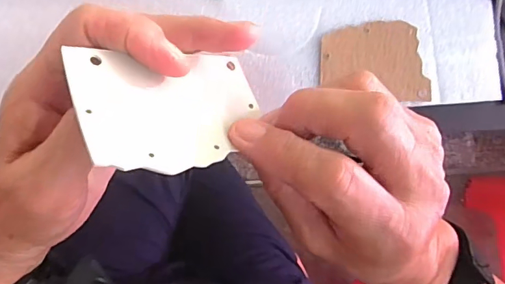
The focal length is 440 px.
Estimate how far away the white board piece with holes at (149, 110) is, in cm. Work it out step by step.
Endpoints: (72, 104), (261, 114)
Actual size ≈ 7.7 cm
Size in pixels = √((261 − 72)² + (114 − 104)²) = 189 px
Depth = focal length × actual size / size in pixels = 440 × 7.7 / 189 = 17.9 cm
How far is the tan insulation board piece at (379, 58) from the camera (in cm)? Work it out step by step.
Endpoints: (319, 79), (429, 79)
Actual size ≈ 7.6 cm
Size in pixels = 429 − 319 = 110 px
Depth = focal length × actual size / size in pixels = 440 × 7.6 / 110 = 30.4 cm
